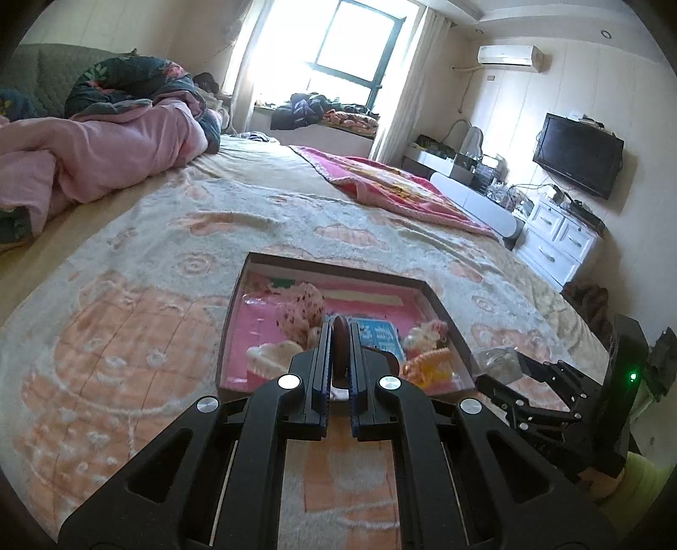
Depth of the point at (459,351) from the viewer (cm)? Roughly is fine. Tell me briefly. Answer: Roughly 32 cm from the viewpoint.
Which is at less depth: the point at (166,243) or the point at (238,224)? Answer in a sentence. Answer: The point at (166,243) is nearer the lens.
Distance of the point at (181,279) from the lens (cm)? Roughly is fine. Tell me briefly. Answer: Roughly 33 cm.
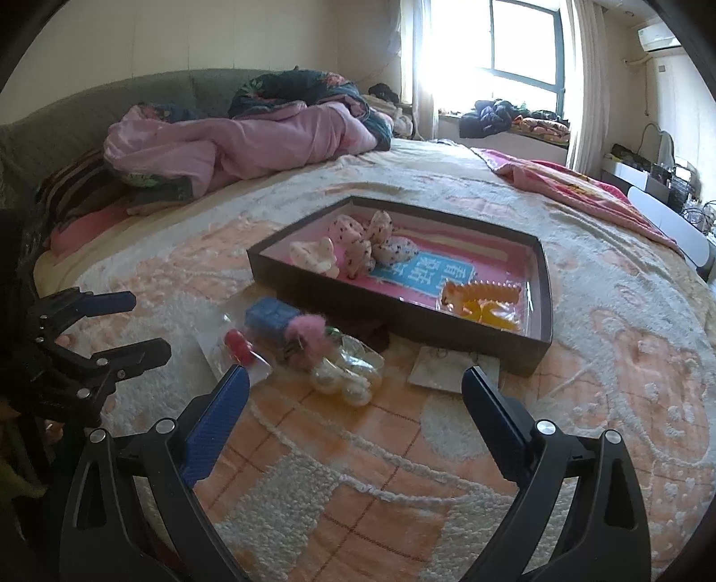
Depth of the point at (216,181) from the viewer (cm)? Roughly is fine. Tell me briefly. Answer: Roughly 68 cm from the viewpoint.
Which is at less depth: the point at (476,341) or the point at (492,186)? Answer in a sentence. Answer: The point at (476,341) is nearer the lens.
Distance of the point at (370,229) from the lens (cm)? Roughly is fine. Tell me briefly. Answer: Roughly 33 cm.
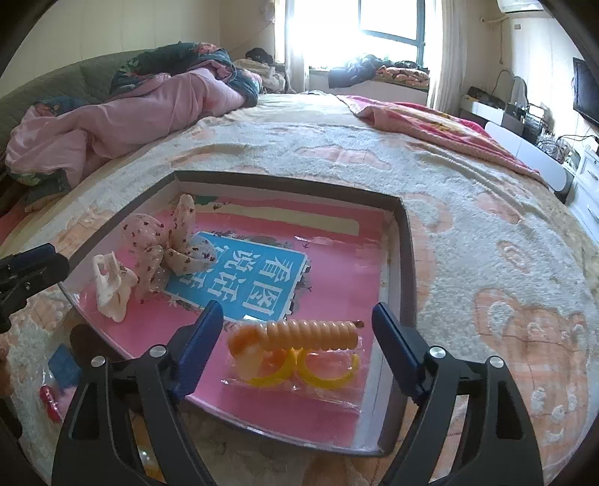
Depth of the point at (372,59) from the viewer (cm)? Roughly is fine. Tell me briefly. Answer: Roughly 187 cm from the viewpoint.
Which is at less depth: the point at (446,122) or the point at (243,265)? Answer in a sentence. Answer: The point at (243,265) is nearer the lens.
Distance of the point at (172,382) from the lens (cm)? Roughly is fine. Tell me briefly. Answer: Roughly 6 cm.
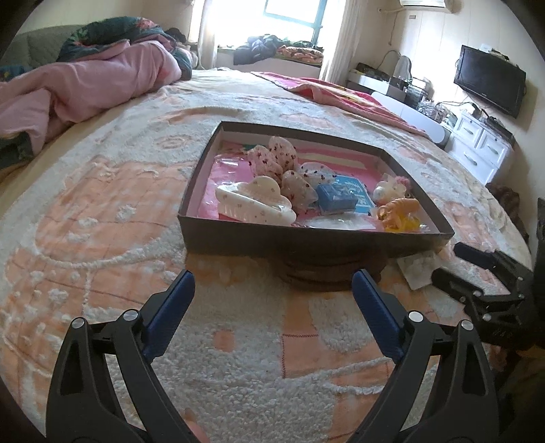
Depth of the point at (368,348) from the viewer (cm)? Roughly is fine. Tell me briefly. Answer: Roughly 12 cm from the viewpoint.
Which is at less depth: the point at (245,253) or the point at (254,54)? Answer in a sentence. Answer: The point at (245,253) is nearer the lens.
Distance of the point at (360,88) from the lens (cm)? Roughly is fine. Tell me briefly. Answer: Roughly 220 cm.
